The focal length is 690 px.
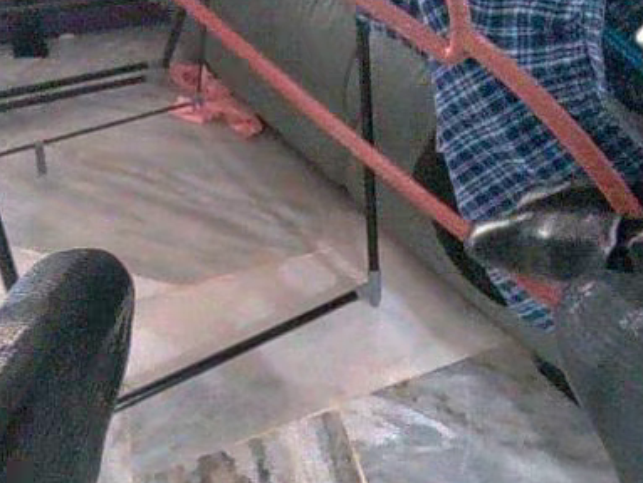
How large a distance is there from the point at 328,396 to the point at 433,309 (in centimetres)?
26.6

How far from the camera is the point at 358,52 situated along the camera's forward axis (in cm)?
95.6

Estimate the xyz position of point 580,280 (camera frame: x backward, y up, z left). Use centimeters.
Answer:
(-9.8, -0.6, -3.7)

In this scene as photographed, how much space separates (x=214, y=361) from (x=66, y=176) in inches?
19.40

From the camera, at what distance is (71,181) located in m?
1.20

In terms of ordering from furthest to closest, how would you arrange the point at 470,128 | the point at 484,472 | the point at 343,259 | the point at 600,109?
the point at 343,259 > the point at 484,472 > the point at 470,128 > the point at 600,109

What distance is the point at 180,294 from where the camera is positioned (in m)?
1.05

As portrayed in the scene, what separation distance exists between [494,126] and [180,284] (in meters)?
0.67

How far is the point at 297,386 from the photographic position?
97.4 centimetres

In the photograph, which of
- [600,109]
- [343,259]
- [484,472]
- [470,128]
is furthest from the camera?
[343,259]

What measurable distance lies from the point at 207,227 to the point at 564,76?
81.2 centimetres

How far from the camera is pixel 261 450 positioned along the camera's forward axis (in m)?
0.89

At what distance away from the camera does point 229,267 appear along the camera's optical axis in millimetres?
1115

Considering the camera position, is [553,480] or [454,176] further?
[553,480]

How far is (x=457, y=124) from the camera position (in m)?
0.55

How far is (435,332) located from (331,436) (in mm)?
269

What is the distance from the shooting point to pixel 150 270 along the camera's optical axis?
107.9 centimetres

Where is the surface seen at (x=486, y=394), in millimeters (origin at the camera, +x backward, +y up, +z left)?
(-1024, -231, -247)

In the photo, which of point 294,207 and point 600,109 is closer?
point 600,109

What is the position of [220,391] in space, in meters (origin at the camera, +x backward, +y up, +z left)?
(-0.943, -0.209, 0.139)

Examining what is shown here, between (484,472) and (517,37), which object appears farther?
(484,472)

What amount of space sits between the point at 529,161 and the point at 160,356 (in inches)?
25.00

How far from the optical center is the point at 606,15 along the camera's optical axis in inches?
17.08
